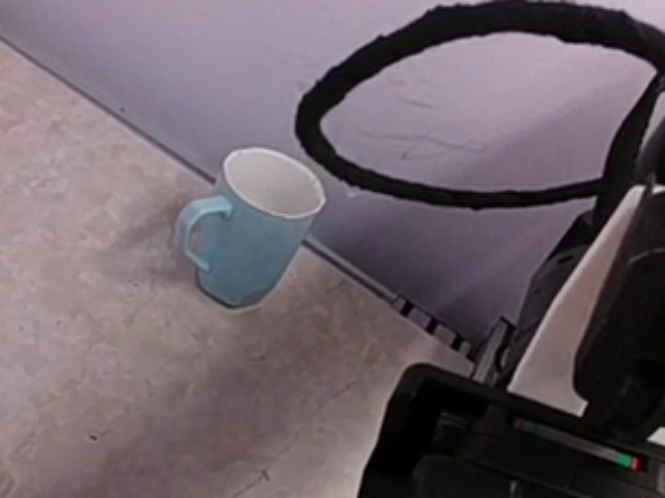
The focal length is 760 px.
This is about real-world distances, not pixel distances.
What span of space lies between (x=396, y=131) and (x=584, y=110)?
18.2cm

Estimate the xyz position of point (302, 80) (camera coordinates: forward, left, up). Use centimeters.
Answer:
(73.7, 3.0, 16.7)

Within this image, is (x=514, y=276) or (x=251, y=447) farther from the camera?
(x=514, y=276)

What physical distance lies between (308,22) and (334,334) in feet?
0.982

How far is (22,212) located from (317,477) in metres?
0.324

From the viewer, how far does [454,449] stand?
15.0 cm

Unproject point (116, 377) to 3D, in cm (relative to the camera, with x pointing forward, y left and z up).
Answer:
(51.6, 15.3, -9.0)

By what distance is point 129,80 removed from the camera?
0.828m

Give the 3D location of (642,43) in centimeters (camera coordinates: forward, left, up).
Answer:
(11.3, -5.0, 3.4)

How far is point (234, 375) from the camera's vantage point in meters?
0.562

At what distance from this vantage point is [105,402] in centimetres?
49.5

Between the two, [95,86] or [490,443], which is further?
[95,86]

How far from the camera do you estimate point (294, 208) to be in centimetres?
58.1

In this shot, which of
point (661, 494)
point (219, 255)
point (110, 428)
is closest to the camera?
point (661, 494)

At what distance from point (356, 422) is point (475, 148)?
280 mm

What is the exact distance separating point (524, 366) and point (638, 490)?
3.9cm

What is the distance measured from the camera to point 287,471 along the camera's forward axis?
51.7 centimetres

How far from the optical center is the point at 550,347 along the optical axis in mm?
161

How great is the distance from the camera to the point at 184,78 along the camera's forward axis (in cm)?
79.5

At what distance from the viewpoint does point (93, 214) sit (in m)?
0.631

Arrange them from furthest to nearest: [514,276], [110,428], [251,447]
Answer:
[514,276], [251,447], [110,428]

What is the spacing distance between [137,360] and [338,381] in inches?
6.45
